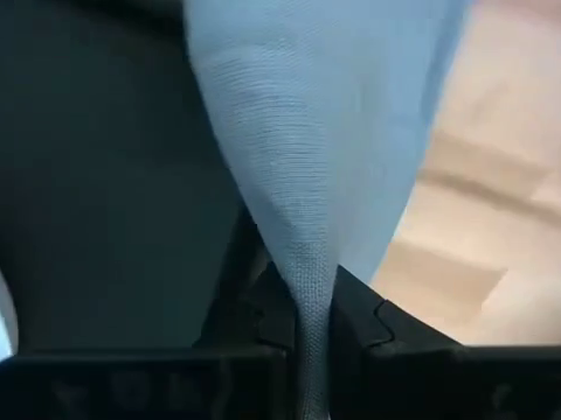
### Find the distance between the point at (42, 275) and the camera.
Looks like 8.7 inches.

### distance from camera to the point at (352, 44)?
That's 6.1 inches.

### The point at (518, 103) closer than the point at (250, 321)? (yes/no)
No.

